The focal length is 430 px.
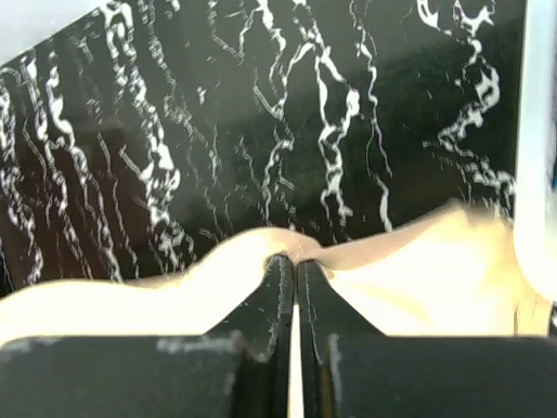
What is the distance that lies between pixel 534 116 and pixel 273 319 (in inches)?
7.48

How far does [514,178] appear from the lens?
30.8 cm

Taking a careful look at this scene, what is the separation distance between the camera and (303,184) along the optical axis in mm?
393

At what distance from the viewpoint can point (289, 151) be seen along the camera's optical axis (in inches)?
15.49

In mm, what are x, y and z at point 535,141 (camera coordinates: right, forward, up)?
(132, 209, 35)

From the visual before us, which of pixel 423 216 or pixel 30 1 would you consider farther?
pixel 30 1

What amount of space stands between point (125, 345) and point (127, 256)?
522mm

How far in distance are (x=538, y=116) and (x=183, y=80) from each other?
0.335 m

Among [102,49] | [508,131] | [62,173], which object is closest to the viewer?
[508,131]

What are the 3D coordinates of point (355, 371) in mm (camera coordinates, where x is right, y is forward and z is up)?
(6, 32, -13)

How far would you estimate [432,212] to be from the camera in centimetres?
34.2

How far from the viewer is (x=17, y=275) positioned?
25.56 inches

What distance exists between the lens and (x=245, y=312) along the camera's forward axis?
0.092 meters

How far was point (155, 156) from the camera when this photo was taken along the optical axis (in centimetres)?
47.4

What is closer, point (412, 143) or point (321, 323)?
point (321, 323)

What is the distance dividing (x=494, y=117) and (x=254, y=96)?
0.210 metres

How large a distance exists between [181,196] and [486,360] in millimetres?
452

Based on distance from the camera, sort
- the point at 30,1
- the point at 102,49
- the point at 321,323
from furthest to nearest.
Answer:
the point at 102,49 > the point at 30,1 > the point at 321,323

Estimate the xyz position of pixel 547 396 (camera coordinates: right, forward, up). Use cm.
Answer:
(2.0, 3.0, -1.4)

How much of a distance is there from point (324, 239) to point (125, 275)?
0.911 feet

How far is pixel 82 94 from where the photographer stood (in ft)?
1.674

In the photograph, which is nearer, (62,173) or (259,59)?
(259,59)

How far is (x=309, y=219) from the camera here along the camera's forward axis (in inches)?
15.64
